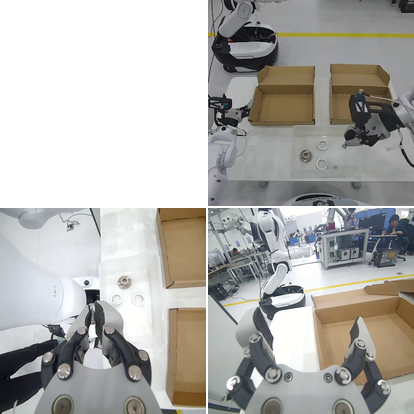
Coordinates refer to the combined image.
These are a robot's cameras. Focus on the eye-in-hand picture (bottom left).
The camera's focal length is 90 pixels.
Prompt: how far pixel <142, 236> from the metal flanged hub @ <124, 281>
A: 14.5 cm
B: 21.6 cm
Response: B

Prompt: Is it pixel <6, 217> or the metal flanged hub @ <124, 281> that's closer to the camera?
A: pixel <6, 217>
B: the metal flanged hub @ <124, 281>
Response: B

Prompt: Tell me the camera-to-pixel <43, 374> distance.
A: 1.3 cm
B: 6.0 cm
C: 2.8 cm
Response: B

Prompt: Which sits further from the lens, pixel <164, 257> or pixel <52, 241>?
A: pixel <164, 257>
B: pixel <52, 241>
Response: B

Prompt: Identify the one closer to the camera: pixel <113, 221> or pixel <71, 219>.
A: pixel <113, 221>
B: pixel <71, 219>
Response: A

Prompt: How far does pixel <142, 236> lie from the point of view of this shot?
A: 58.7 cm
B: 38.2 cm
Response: B

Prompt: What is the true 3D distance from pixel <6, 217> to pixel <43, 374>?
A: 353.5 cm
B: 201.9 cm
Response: A

